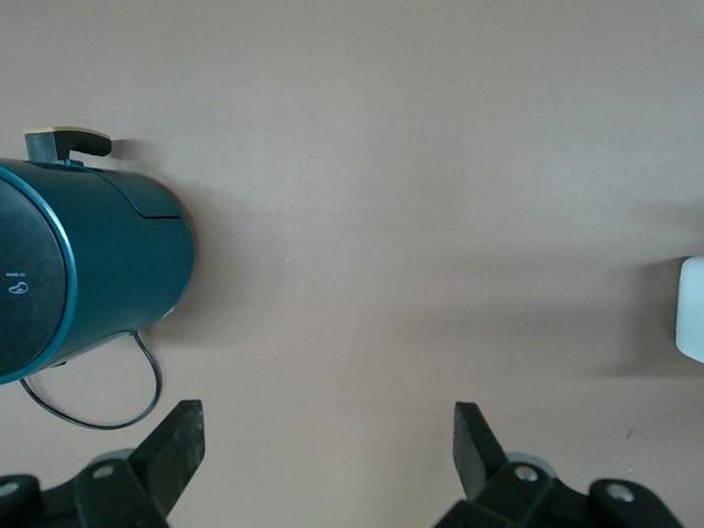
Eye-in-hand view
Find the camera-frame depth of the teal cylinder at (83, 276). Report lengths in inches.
15.3 inches
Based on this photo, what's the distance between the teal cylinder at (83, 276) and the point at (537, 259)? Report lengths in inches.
21.9 inches
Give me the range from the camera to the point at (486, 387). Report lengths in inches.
24.9 inches
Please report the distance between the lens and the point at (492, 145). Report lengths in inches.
23.2 inches
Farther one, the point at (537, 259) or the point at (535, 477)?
the point at (537, 259)
